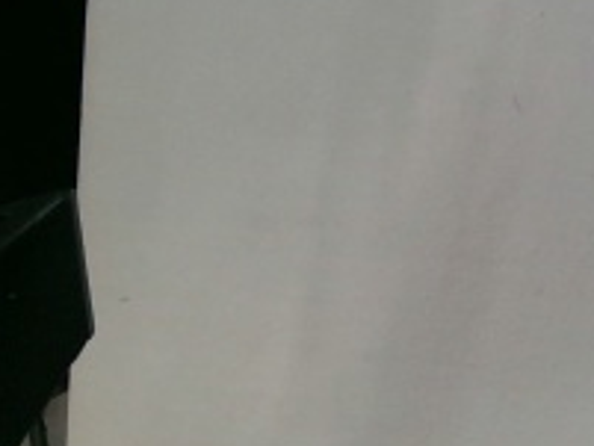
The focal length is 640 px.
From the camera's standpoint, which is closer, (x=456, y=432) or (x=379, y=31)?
(x=379, y=31)

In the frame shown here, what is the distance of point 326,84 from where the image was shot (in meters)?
0.222

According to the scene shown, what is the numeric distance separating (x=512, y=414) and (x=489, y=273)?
0.057 meters

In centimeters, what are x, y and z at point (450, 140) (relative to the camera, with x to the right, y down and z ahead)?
(5.5, -2.9, 22.2)

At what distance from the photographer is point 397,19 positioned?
0.214m

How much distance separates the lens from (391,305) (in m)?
0.239

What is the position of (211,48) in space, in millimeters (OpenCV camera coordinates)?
(-30, -61, 223)

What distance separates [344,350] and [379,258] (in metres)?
0.038

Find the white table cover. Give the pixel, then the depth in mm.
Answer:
(382,116), 223 mm

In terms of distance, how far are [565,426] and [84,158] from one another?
0.677ft

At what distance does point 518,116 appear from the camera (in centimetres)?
21.8

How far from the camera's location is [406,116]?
0.222 m

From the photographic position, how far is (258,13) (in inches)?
8.60

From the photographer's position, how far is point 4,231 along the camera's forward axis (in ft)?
0.263

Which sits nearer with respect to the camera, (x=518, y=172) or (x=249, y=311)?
(x=518, y=172)

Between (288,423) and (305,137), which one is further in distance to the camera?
(288,423)

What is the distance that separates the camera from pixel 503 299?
23.5 centimetres

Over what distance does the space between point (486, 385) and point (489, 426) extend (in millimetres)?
17
